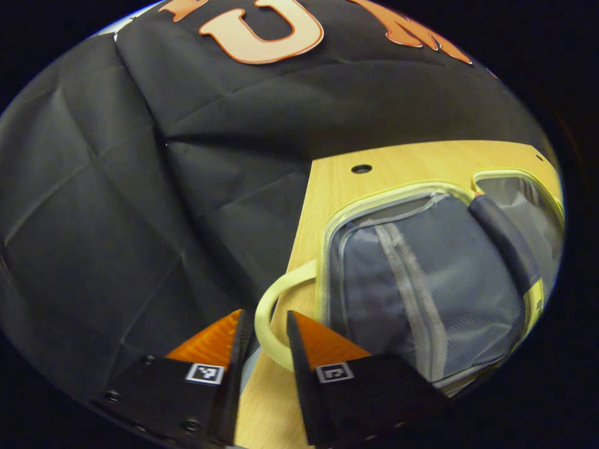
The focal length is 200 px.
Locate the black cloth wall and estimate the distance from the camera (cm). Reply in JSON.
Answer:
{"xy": [115, 218], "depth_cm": 37.5}

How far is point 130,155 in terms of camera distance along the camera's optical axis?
399 mm

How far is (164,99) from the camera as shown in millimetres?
390

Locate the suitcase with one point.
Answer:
(427, 280)

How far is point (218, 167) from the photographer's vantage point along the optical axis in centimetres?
58.7

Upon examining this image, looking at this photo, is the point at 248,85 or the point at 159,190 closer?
the point at 248,85

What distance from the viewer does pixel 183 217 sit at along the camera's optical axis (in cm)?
60.4

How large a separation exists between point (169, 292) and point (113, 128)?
2.075ft

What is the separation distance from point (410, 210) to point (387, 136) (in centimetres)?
39.5

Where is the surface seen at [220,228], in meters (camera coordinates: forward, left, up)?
(0.693, 0.289, -0.016)

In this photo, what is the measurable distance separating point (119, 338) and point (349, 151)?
0.950m

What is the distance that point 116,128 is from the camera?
329mm

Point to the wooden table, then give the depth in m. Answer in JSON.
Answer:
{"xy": [340, 178], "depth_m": 0.504}

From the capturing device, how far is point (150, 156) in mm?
461

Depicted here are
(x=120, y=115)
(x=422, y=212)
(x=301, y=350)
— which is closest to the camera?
(x=301, y=350)

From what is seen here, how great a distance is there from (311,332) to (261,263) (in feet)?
2.312

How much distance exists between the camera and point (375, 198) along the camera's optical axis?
263 millimetres

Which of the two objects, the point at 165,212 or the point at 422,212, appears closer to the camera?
the point at 422,212

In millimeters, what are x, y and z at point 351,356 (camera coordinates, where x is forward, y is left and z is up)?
(80, -31, -76)

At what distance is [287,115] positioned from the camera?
0.483 meters
